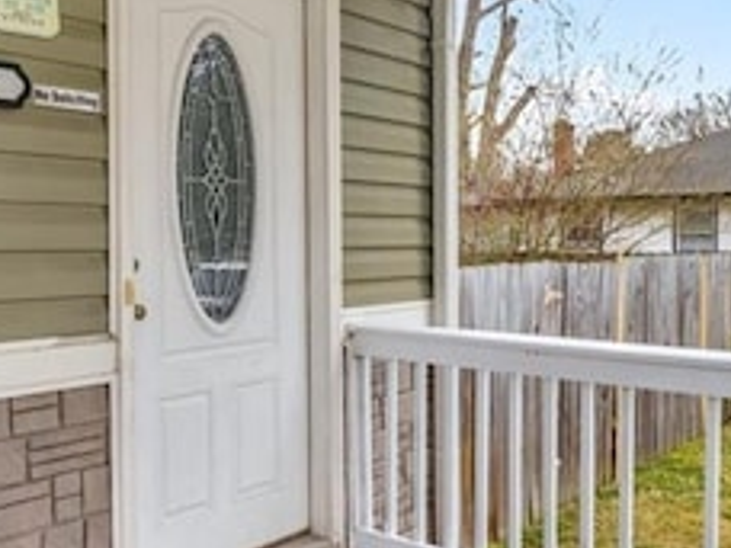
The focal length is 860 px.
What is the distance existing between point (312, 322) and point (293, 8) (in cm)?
124

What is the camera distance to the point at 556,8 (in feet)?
22.6

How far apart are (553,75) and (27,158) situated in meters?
5.19

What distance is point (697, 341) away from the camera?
251 inches

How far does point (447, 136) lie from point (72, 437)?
225cm

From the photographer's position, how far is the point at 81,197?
2.39 meters

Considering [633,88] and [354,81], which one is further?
[633,88]

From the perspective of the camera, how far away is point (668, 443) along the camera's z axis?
6.07 metres

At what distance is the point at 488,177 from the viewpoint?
6.36 m

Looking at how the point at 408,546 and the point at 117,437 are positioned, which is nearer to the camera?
the point at 117,437

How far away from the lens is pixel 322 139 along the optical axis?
3.35m

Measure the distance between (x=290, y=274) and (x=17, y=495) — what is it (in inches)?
53.4

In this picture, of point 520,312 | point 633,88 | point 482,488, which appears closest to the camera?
point 482,488

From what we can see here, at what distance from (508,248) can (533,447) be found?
1.71 meters

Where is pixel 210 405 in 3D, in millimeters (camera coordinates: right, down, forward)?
(-561, 452, 3037)

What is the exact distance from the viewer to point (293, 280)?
3350mm

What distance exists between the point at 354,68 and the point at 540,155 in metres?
3.14

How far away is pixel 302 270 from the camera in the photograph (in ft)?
11.1

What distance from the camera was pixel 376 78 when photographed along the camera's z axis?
3626 millimetres

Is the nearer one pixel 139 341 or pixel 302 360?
pixel 139 341

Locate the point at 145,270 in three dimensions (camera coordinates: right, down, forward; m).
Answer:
(-0.73, -0.02, 2.76)

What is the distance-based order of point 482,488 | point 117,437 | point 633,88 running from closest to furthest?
point 117,437, point 482,488, point 633,88

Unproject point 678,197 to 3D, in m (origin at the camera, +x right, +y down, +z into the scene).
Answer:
(2.69, -0.71, 7.82)
